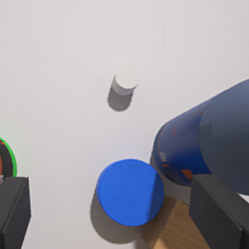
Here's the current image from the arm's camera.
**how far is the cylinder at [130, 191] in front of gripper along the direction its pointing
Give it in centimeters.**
8.2

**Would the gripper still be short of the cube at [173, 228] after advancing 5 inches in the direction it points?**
no

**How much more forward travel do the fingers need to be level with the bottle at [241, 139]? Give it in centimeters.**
1.2

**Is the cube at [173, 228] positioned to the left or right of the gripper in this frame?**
right

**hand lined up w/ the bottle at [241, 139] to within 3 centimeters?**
no

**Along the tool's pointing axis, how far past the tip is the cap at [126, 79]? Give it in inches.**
4.8

